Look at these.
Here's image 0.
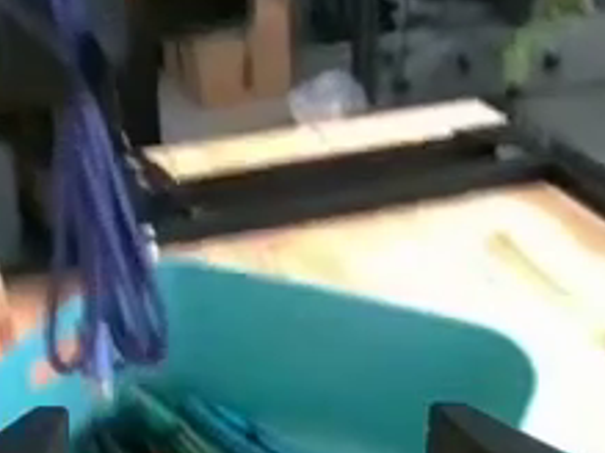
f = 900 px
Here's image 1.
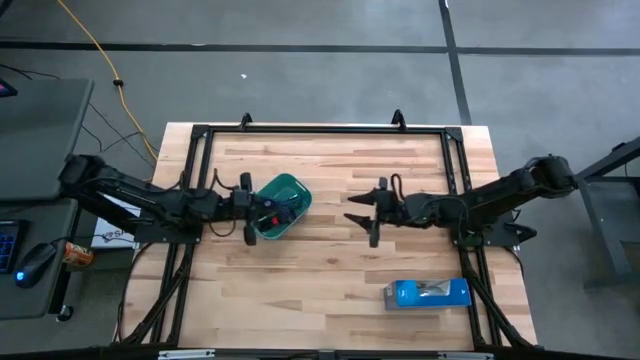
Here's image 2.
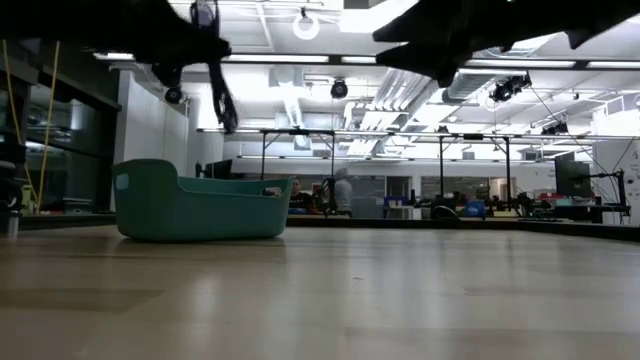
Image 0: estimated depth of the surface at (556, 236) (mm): 630
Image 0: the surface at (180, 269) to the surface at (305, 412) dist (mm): 91
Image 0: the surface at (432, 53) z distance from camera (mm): 3484
